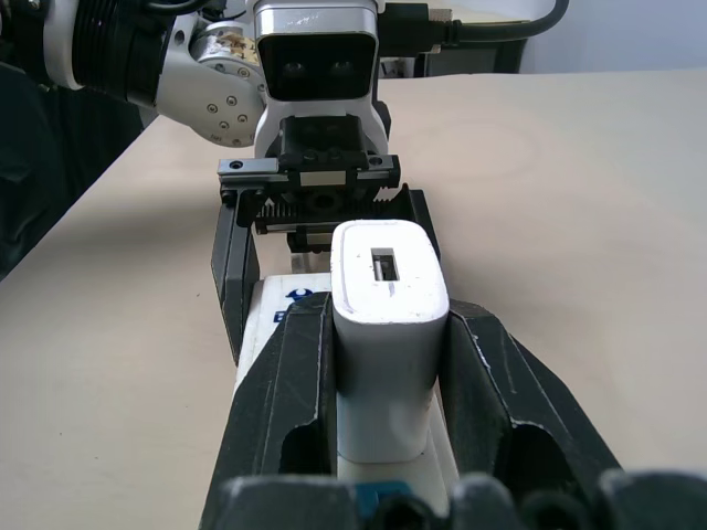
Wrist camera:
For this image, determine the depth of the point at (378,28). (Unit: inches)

6.0

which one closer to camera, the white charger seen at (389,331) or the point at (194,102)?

white charger seen at (389,331)

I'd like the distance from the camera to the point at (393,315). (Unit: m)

0.080

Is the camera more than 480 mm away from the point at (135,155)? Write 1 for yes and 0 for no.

0

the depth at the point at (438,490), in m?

0.098

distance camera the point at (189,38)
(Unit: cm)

22.5

